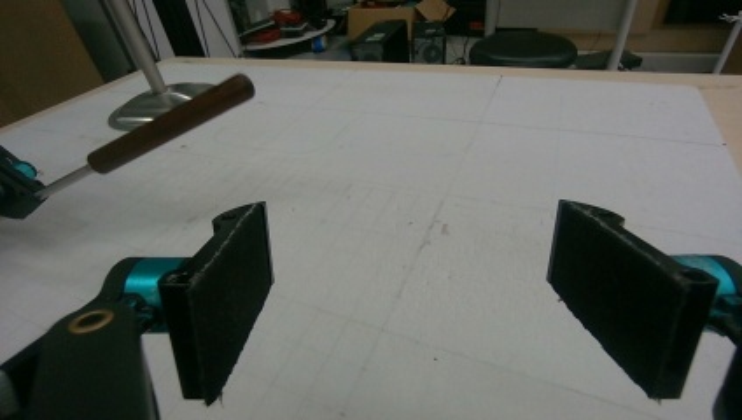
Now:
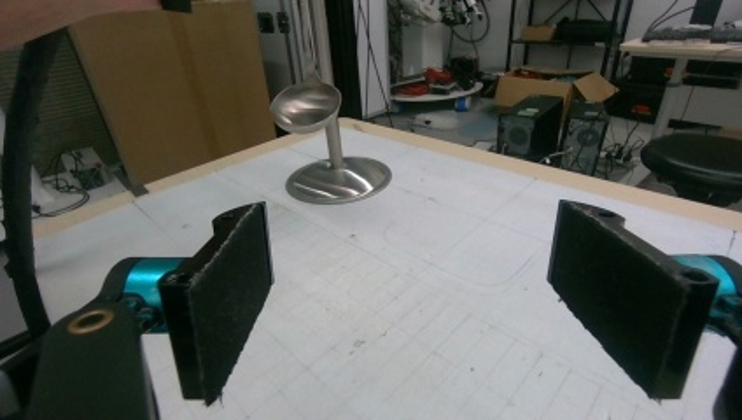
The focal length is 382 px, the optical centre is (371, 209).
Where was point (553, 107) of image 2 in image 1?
[398, 30]
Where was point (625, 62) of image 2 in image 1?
out of view
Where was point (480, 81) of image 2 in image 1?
[331, 18]
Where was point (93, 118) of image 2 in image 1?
out of view
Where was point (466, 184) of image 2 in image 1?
[294, 85]
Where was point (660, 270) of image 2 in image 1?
on the gripper
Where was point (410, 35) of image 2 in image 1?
out of view
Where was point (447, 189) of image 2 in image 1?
[276, 92]
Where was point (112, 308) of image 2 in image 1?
on the gripper
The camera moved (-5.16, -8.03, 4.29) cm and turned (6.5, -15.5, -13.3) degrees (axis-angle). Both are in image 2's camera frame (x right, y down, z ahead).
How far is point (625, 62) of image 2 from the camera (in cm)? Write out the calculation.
Same point in image 1: out of view, so can't triangulate
Depth by eye ≈ 263.6 cm
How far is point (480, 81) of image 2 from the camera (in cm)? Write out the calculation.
Same point in image 1: (331, 18)
Lens distortion: small
Corrected for the turn = (331, 18) rotated by (-6.5, 15.5, 13.3) degrees = (473, 74)
Shift in x = 473 − 480 = -7 px, too small to triangulate
Depth by eye ≈ 324.8 cm
